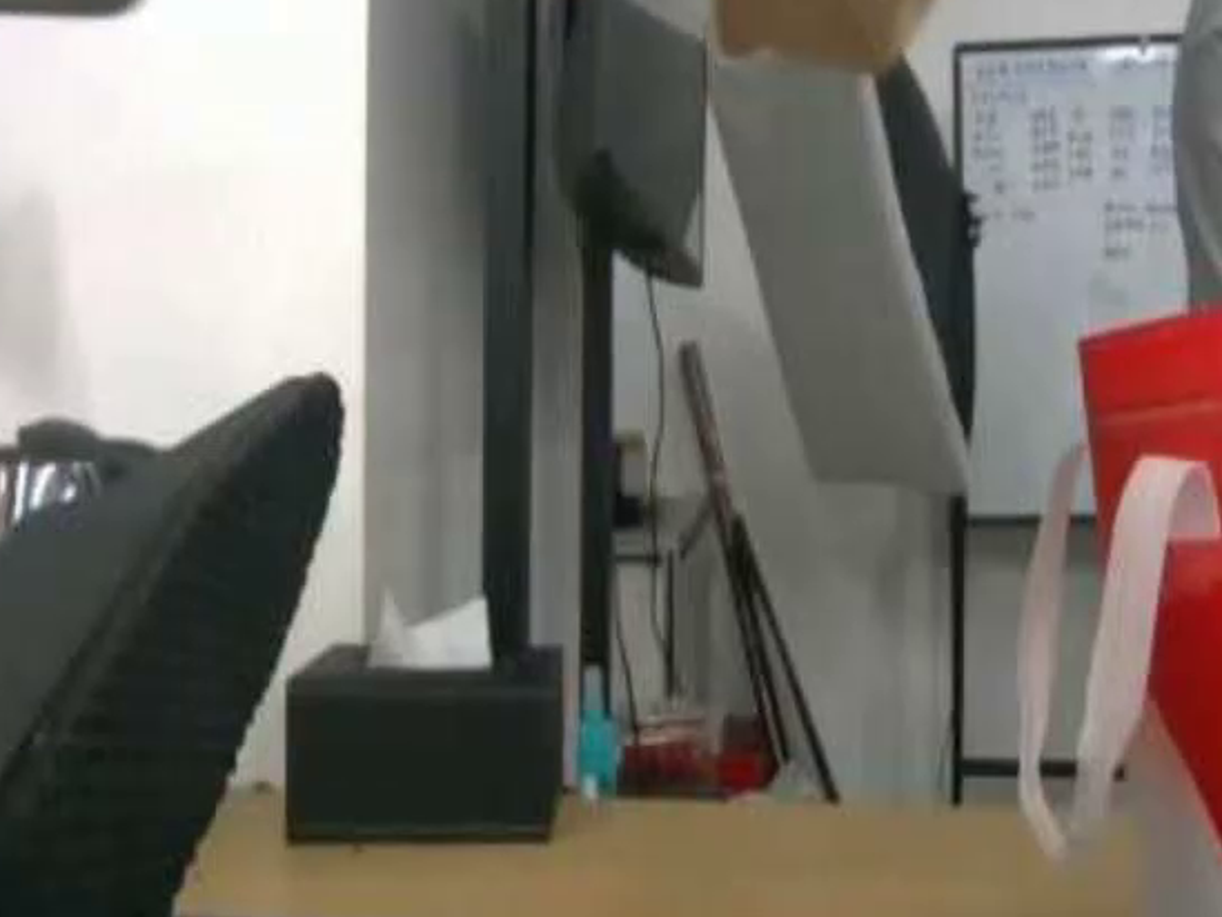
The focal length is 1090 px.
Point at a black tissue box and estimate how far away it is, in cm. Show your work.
Pixel: (403, 755)
Edges: (286, 744), (564, 744)
Apparent span = 564 - 286 = 278 px
True span ≈ 20.8 cm
Distance from the camera = focal length · true span / apparent span = 1090 · 20.8 / 278 = 81.6 cm
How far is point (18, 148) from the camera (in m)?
0.938
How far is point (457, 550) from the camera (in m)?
1.156
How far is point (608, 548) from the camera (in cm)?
160.2
